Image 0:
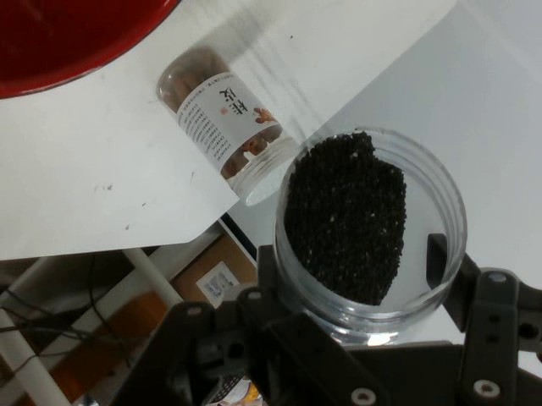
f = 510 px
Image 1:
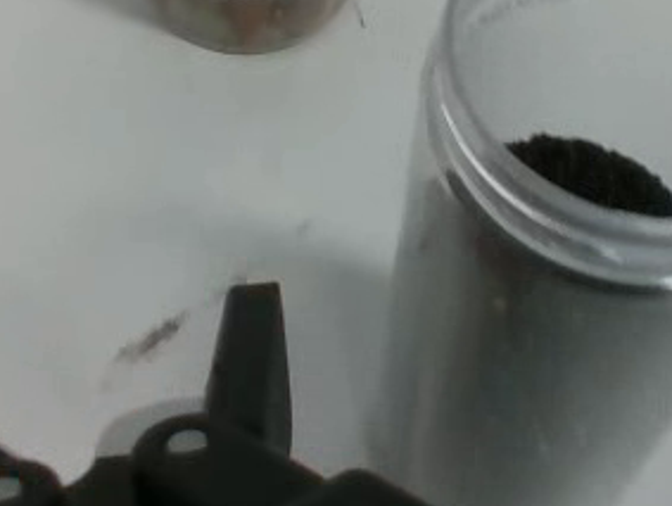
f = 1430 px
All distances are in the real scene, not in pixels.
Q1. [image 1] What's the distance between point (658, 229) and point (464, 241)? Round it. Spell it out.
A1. Three centimetres

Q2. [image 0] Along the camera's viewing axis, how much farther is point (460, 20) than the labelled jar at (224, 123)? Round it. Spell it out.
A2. Fifty-five centimetres

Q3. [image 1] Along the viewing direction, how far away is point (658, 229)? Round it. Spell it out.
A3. Twenty centimetres

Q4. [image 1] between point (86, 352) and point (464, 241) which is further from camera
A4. Point (86, 352)

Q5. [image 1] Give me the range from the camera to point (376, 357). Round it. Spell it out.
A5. Thirty-seven centimetres

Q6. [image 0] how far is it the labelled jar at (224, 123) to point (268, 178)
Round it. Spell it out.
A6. Five centimetres

